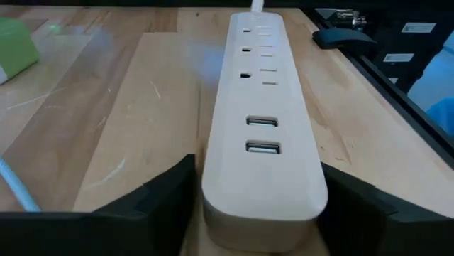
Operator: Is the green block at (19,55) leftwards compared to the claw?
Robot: Yes
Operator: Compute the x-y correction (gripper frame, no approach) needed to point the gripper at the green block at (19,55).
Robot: Left: 6.3 in, up: 2.0 in.
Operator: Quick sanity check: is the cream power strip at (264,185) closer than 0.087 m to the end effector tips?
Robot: Yes
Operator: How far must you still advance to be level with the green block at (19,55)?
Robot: 2.9 in.
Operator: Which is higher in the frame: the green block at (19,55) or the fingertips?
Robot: The green block at (19,55).
